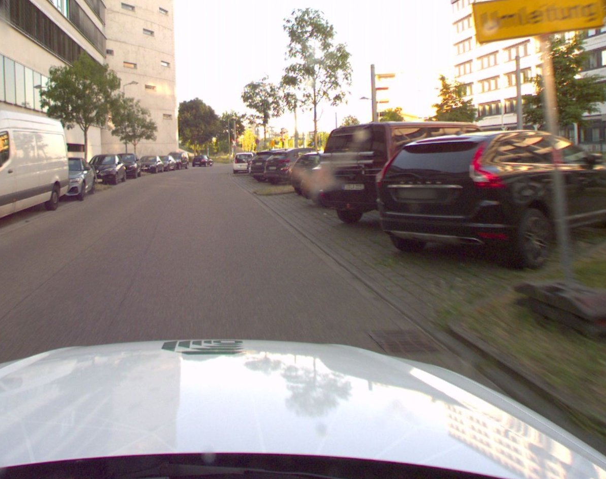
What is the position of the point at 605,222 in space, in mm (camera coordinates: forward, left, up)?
(8554, -4322, 347)

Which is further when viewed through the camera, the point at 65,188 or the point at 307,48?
the point at 307,48

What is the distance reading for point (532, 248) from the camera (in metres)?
6.75

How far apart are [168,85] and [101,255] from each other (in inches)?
2099

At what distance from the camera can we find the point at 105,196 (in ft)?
56.1

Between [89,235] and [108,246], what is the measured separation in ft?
3.61

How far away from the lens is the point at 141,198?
637 inches

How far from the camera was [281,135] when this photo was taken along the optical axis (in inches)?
2702

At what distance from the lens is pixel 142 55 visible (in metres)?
50.3

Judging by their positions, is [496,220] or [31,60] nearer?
[496,220]

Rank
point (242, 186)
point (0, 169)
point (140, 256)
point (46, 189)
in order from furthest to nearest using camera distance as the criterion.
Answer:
point (242, 186)
point (46, 189)
point (0, 169)
point (140, 256)

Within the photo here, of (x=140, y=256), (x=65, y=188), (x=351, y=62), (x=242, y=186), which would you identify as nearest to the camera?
(x=140, y=256)

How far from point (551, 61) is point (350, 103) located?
20625 millimetres

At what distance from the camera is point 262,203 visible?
14888mm

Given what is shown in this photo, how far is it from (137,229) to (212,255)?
9.76ft

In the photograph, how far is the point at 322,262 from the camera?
7217 millimetres

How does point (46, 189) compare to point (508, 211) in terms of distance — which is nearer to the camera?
point (508, 211)

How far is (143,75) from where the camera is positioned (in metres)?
50.7

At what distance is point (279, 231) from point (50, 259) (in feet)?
14.6

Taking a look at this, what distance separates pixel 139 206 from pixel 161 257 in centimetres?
715

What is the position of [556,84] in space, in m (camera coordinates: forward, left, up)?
(34.16, -15.50, 9.85)

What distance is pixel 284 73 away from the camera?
65.3 ft

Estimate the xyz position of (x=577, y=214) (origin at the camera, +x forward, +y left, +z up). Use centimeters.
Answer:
(828, -384, 44)
